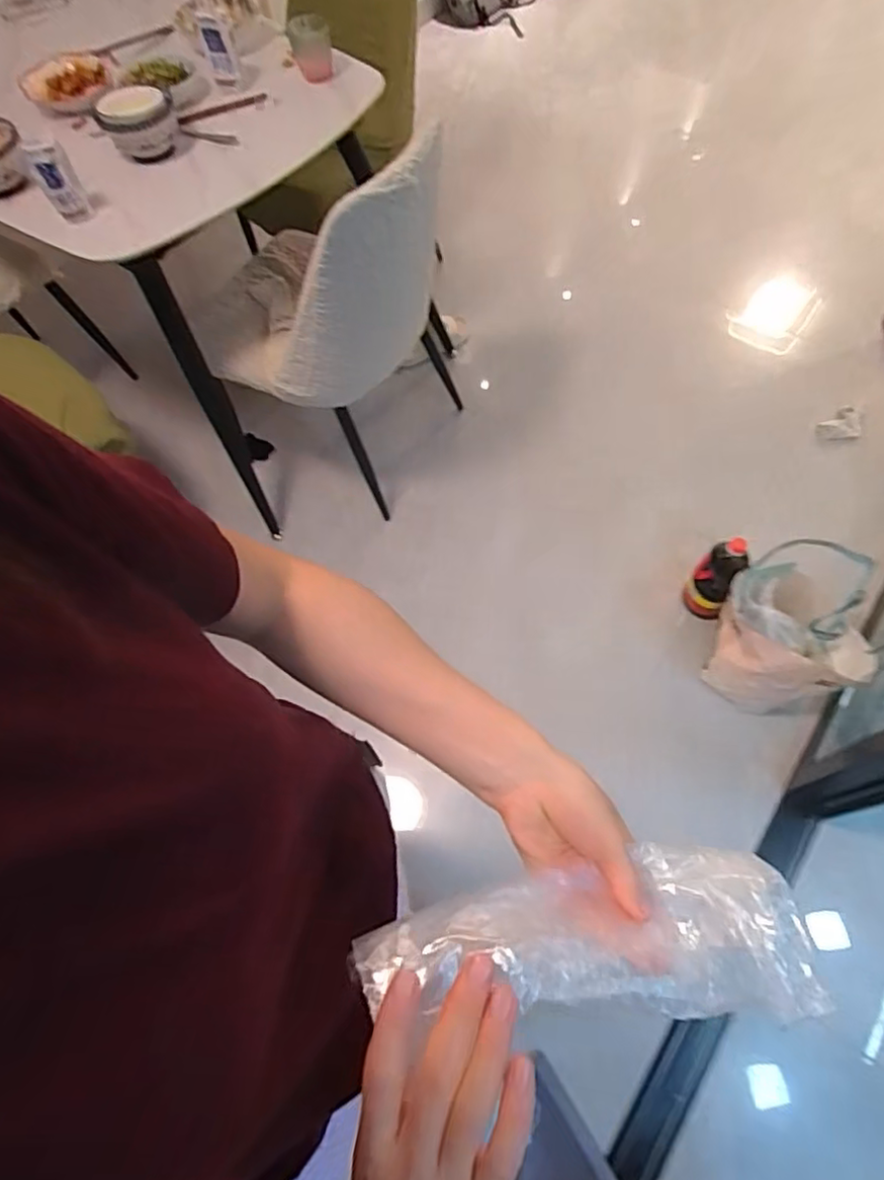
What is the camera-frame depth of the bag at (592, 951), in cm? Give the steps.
Edges: (355, 942), (814, 948)
True span across the line of sight ≈ 26.0 cm
Span in the image = √((814 - 355)² + (948 - 942)²) = 459 px
Focal length ≈ 630 px
Distance = focal length · true span / span in the image = 630 · 26.0 / 459 = 35.7 cm
